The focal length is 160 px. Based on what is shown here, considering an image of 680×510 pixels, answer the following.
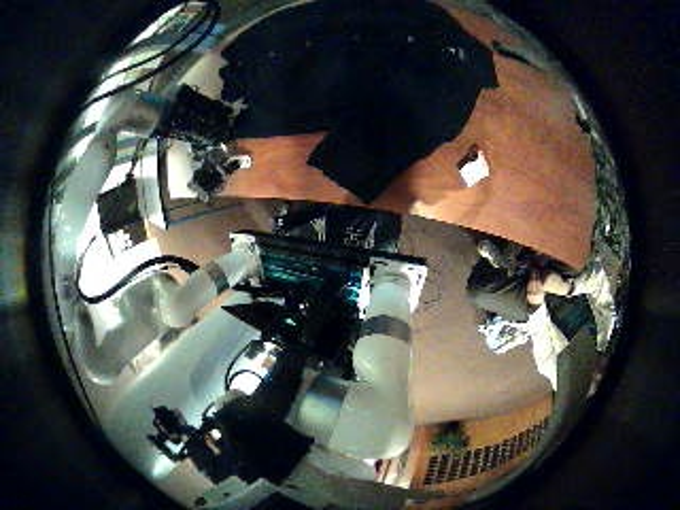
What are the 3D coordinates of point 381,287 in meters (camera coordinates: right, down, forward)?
(0.100, 0.079, 0.331)

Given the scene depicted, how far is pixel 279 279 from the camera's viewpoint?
19.51 inches

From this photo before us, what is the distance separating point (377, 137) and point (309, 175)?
136 mm

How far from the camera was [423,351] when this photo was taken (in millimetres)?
1281

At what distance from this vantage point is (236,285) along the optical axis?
48.0 centimetres

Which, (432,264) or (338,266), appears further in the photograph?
(432,264)

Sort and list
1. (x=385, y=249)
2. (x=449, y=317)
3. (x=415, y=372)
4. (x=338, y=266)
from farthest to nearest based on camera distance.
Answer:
(x=415, y=372), (x=449, y=317), (x=385, y=249), (x=338, y=266)

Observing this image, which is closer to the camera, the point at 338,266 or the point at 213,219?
the point at 338,266

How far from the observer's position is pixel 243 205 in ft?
4.330

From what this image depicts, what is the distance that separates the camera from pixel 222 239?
5.408 feet

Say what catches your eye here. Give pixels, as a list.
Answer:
- table (532, 160)
- small white tag (472, 166)
- dark garment (372, 86)

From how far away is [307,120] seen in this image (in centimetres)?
22.9

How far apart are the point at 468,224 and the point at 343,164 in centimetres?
23.0

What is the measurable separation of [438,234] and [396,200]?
0.840m

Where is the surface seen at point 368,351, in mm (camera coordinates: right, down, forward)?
(48, 141, 200)

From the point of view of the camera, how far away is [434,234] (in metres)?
0.894

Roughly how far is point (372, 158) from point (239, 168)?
313 millimetres

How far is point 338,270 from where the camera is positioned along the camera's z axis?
0.402 m
